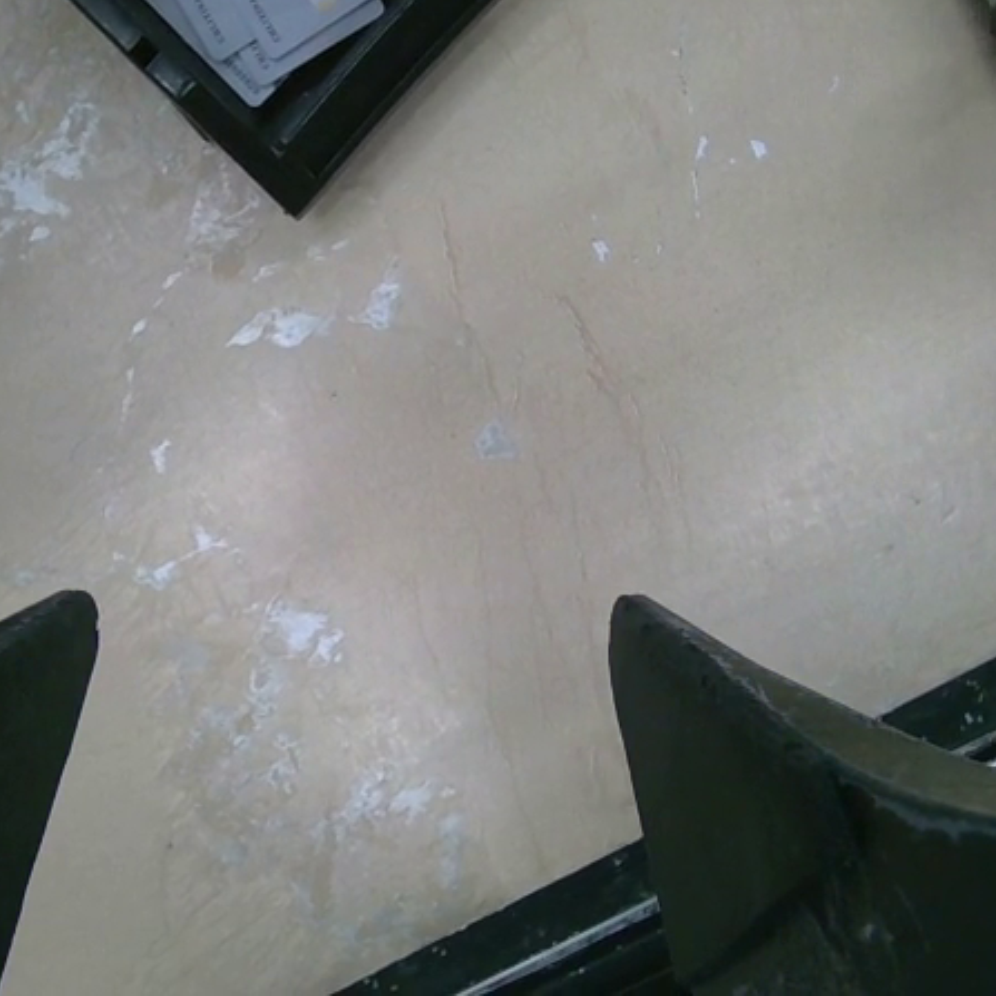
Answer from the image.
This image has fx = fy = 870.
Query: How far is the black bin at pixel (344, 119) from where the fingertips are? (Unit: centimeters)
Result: 20.8 centimeters.
